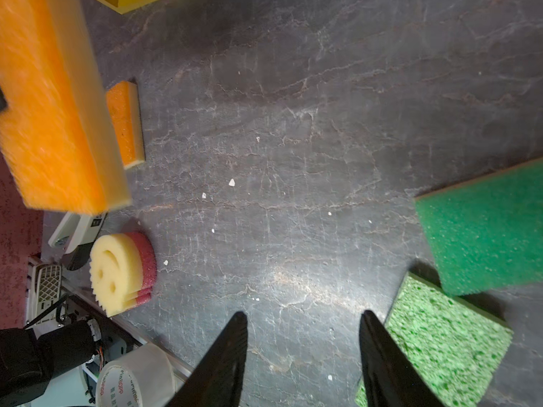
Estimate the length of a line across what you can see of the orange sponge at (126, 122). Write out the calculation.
Actual size ≈ 11.9 cm
Edge pixels: (119, 83), (135, 164)
Size in the image = √((135 − 119)² + (164 − 83)²) = 83 px
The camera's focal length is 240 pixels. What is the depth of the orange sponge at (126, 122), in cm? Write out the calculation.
Distance from the camera = focal length × actual size ÷ size in the image = 240 × 11.9 ÷ 83 = 34.4 cm
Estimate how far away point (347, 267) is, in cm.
22.8
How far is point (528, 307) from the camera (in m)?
0.171
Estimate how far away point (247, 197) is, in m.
0.279
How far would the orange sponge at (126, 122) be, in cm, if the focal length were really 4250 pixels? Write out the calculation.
Distance from the camera = focal length × actual size ÷ size in the image = 4250 × 11.9 ÷ 83 = 609.3 cm
